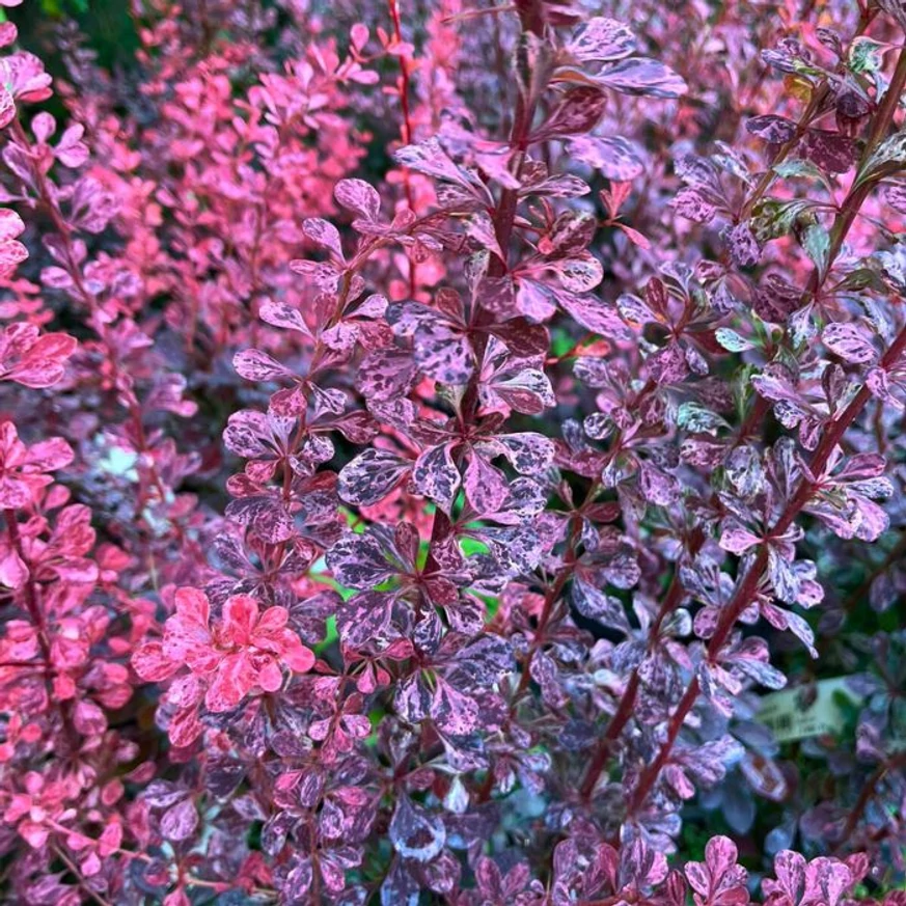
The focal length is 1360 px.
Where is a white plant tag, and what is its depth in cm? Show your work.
Position in the image: (806, 710)
Opposite edges: (762, 722), (859, 695)
Apparent span = √((859 − 762)² + (722 − 695)²) = 101 px
True span ≈ 4.8 cm
Depth = focal length × true span / apparent span = 1360 × 4.8 / 101 = 64.6 cm
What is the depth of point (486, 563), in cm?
43.1
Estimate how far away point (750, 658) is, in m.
0.485
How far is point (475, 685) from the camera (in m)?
0.440
